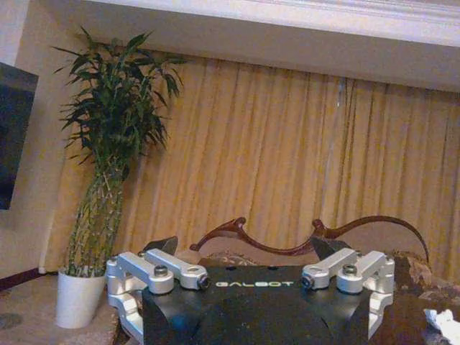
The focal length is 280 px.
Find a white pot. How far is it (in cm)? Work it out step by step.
Location: (79, 294)
Edges: (76, 327), (81, 277)
Span in the image = √((81 - 76)² + (327 - 277)²) = 50 px
Actual span ≈ 33.9 cm
Depth = focal length · actual span / span in the image = 280 · 33.9 / 50 = 189.8 cm
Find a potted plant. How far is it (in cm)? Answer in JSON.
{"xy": [116, 118], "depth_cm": 196.7}
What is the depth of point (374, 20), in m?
1.898
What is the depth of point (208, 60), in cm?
278.3
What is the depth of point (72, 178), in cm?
268.7
